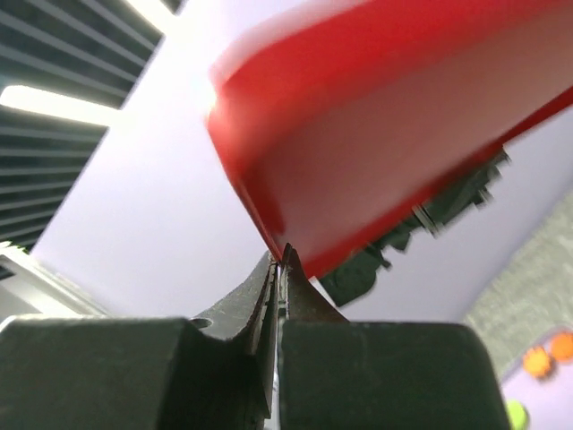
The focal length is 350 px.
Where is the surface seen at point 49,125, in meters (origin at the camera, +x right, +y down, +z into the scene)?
(-1.701, -0.610, 2.431)

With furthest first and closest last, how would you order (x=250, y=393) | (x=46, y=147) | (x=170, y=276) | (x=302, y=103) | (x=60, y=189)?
(x=60, y=189) → (x=46, y=147) → (x=170, y=276) → (x=302, y=103) → (x=250, y=393)

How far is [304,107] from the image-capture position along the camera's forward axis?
0.100 metres

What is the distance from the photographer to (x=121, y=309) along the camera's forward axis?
32.22 inches

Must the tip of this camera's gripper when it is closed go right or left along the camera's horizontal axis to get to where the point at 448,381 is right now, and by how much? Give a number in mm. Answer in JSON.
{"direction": "right", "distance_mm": 19}

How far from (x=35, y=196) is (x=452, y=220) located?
10.450ft

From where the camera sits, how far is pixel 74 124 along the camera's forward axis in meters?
2.635

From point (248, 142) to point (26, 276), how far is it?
92.2cm

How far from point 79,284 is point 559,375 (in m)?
0.933

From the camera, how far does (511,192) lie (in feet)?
2.389

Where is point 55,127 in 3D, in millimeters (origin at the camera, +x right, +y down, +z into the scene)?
(-1697, -612, 2490)

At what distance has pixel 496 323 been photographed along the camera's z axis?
2.156 feet

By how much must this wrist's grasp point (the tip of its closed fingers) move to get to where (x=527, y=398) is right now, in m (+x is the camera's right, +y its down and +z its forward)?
(0.349, 0.252, 0.360)

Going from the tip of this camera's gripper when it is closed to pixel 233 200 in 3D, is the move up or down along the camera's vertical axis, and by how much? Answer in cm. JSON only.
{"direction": "up", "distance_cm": 4.7}

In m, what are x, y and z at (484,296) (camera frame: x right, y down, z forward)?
(0.401, 0.175, 0.732)

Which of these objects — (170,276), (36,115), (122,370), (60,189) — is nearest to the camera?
(122,370)

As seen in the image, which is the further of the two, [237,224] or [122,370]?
[237,224]

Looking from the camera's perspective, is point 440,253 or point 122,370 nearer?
point 122,370

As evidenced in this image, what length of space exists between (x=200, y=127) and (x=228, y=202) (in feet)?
0.552

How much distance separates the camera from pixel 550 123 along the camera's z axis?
708mm

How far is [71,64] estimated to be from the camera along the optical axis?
2302 millimetres

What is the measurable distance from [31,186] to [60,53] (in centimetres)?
102.2

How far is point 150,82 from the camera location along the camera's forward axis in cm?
73.7

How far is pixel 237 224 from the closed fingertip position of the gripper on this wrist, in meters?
0.630

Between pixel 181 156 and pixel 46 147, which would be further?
pixel 46 147

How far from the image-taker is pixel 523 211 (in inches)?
28.76

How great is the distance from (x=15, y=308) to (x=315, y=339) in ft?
13.248
